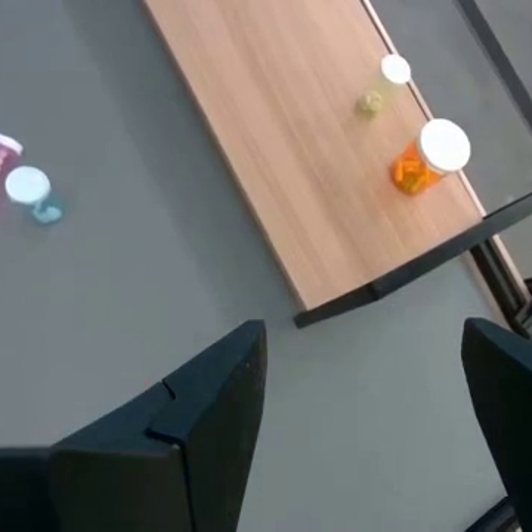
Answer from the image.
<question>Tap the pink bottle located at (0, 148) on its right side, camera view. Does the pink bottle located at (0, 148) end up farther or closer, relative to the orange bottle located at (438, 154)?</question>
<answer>Farther</answer>
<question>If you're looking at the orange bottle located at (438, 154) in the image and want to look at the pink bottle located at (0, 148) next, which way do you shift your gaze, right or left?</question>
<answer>Left</answer>
